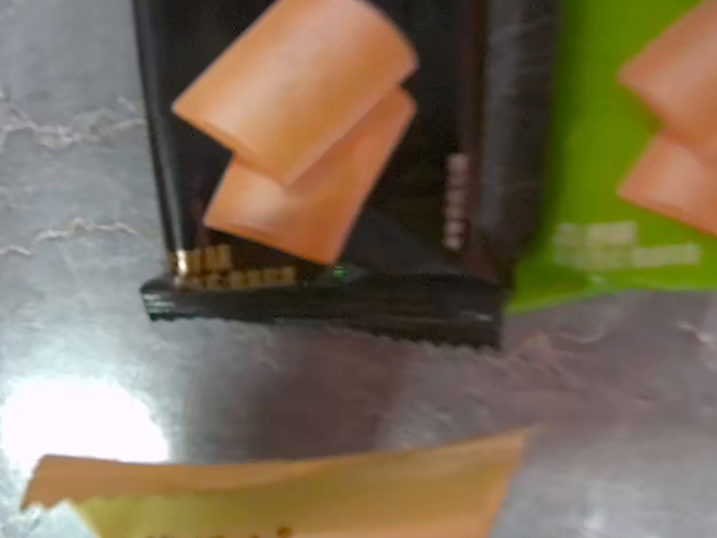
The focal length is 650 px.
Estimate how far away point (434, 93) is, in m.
0.080
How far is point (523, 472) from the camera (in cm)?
11.4
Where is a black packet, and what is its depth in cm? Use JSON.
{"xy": [313, 57], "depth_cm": 7.8}
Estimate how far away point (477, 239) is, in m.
0.089
